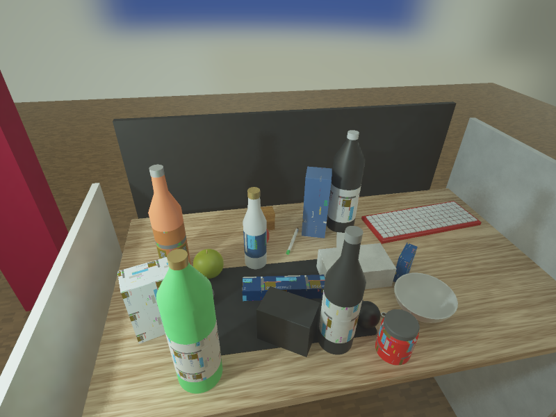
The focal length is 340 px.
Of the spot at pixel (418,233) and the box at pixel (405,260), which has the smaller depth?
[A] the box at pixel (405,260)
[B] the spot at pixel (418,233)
[A] the box at pixel (405,260)
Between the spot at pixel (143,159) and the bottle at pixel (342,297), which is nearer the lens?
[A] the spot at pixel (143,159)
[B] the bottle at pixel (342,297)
[B] the bottle at pixel (342,297)
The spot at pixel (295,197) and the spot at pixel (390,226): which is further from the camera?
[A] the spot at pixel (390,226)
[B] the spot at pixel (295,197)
[B] the spot at pixel (295,197)
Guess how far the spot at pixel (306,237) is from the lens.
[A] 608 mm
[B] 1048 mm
[B] 1048 mm
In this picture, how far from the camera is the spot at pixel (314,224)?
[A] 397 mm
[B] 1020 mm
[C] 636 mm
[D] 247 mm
[B] 1020 mm
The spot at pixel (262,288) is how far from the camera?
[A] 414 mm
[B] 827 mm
[B] 827 mm
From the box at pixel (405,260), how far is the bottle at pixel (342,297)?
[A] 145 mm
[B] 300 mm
[B] 300 mm
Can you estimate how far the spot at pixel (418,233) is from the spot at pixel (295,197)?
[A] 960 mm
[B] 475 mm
[B] 475 mm
